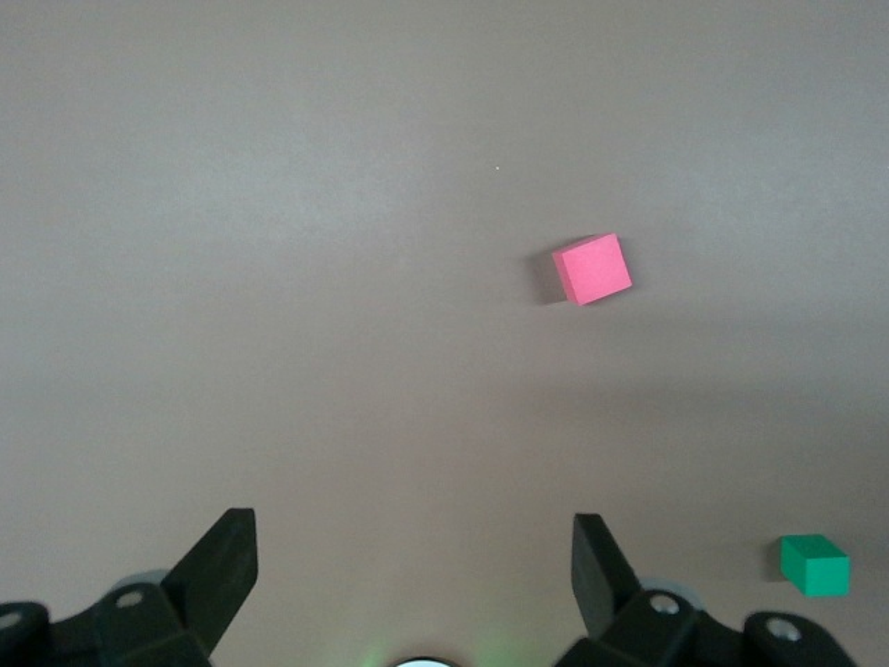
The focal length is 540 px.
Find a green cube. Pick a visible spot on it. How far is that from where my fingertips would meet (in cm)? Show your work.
Where the fingertips would meet: at (415, 543), depth: about 16.4 cm
Green cube: at (813, 563), depth: about 62.4 cm
Ahead = object depth - fingertip depth = 62.4 - 16.4 = 46.0 cm
Right of the fingertips: about 43.6 cm
Down from the fingertips: about 20.0 cm
Distance = sqrt(ahead^2 + right^2 + down^2) = sqrt(46.0^2 + 43.6^2 + 20.0^2) = 66.5 cm
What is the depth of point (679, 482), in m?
0.663
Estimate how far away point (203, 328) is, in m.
0.647
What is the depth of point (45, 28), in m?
0.592
